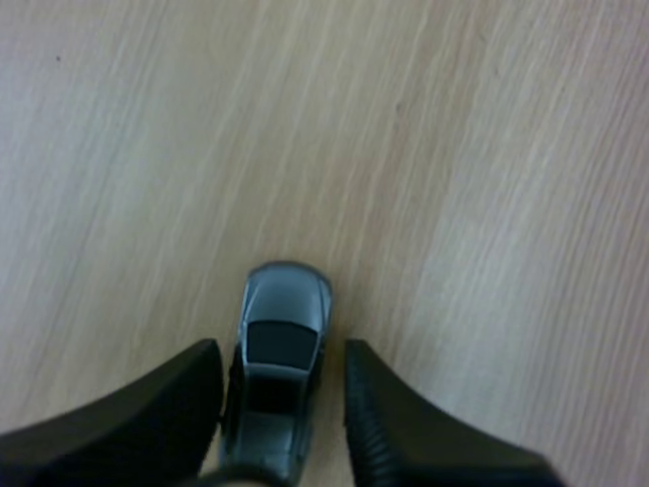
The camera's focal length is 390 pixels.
please estimate depth for the surface at <418, 435>

The surface at <418, 435> has a depth from the camera of 6.3 centimeters.

the depth at the surface at <275, 210>?

The distance from the camera to the surface at <275, 210> comes out to 13.1 centimeters.

Point to a small grey toy car, then give the depth in centimeters.

<275, 377>, 11.0 centimeters

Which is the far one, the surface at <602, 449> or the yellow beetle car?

No yellow beetle car in view, so I can't say.

